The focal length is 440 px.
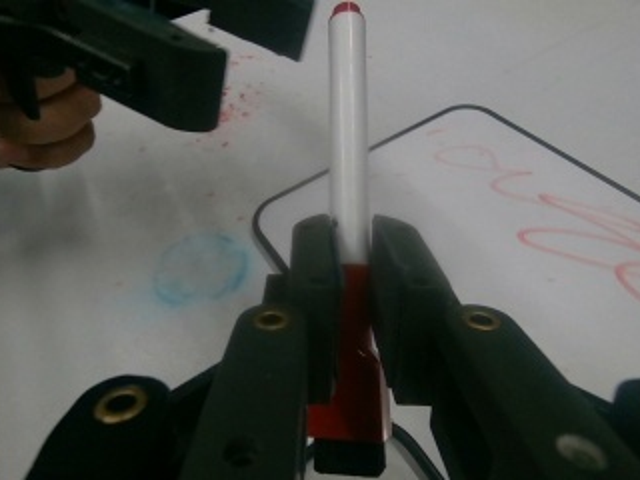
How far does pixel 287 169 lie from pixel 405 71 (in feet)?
0.407

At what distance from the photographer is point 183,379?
0.181 metres

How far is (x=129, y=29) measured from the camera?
10.6cm

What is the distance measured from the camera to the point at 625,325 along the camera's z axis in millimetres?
169

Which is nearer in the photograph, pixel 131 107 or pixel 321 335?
pixel 321 335

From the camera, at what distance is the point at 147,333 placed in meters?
0.197

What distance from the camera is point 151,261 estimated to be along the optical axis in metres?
0.225

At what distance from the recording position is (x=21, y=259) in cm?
23.8

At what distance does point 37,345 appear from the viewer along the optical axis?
0.658 ft

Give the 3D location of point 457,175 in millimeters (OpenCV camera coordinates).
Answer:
(73, -35, 233)

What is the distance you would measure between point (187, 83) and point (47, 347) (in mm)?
157

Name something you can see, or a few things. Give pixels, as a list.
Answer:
- white marker [349, 129]

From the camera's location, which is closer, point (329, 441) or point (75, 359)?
point (329, 441)

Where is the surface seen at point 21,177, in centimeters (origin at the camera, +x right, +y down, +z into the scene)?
(-20.0, -4.2, 28.6)

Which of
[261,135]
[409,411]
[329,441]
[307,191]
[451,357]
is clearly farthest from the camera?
[261,135]

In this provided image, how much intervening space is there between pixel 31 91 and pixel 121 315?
104 mm

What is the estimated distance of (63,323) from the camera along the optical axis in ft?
0.677

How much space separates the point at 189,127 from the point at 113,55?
2.5cm
